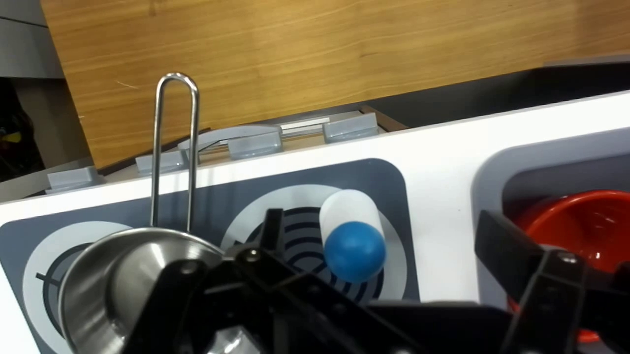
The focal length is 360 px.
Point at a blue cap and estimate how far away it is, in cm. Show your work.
Pixel: (355, 252)
Opposite edges: (324, 252), (385, 252)
Size in pixels = 385 - 324 = 61 px
True size: about 2.7 cm
Distance = focal length * true size / size in pixels = 360 * 2.7 / 61 = 15.9 cm
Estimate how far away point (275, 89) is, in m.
0.68
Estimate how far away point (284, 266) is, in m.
0.11
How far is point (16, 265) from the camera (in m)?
0.23
